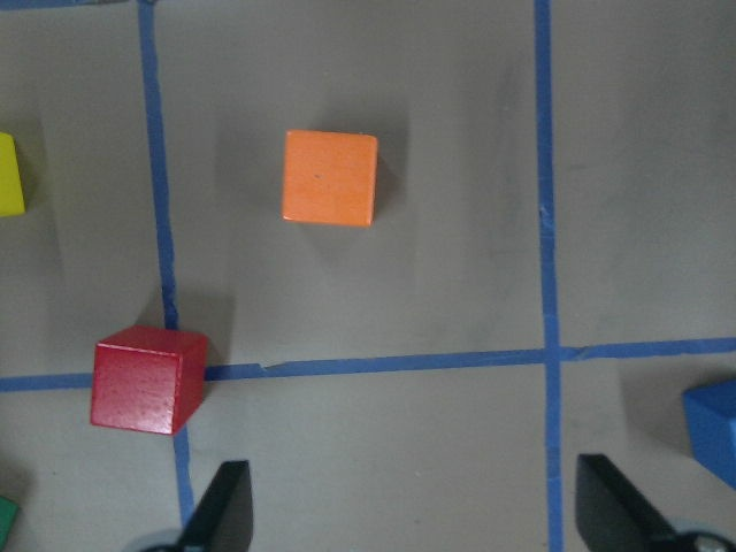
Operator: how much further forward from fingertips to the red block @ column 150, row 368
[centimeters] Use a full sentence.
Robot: Depth-wise, along the approach, the red block @ column 150, row 368 lies in front of the fingers by 13.9 cm.
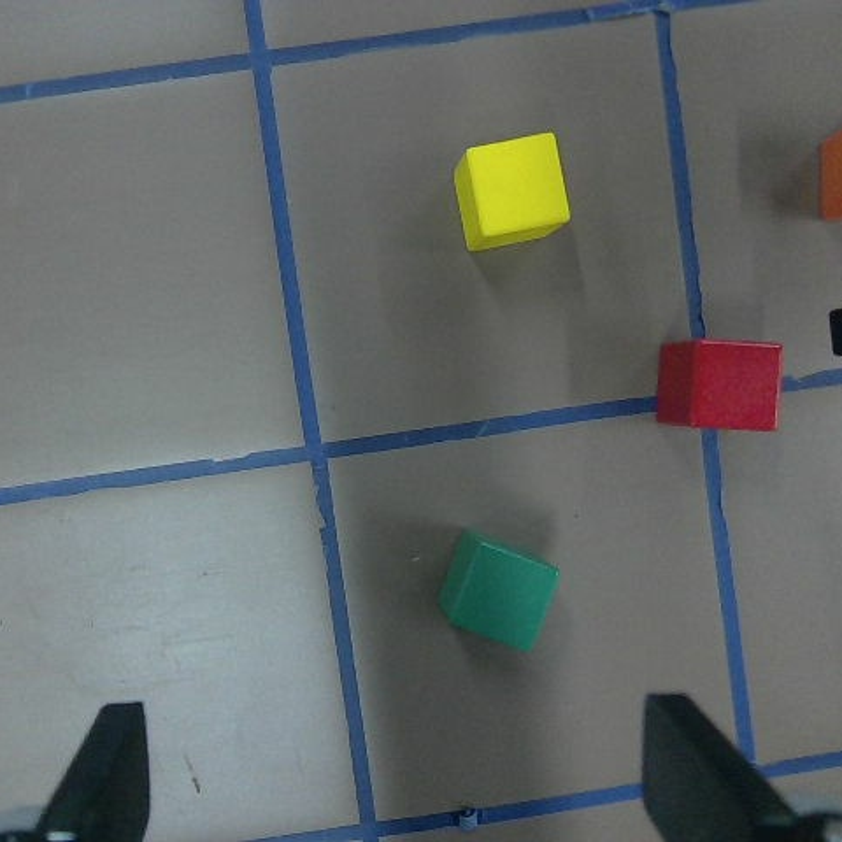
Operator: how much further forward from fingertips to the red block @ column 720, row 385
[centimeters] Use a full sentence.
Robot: Depth-wise, along the approach, the red block @ column 720, row 385 lies in front of the fingers by 29.9 cm.
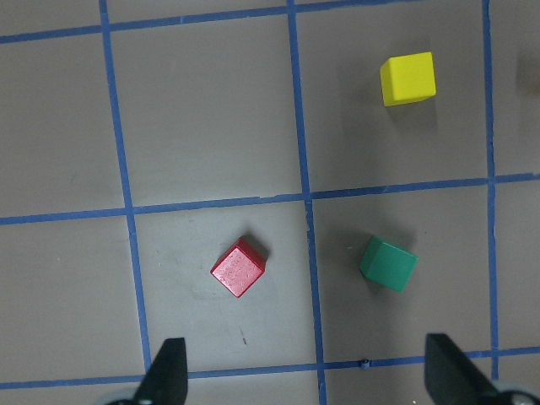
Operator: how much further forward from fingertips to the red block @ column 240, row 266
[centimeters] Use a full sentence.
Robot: Depth-wise, along the approach, the red block @ column 240, row 266 lies in front of the fingers by 31.7 cm.
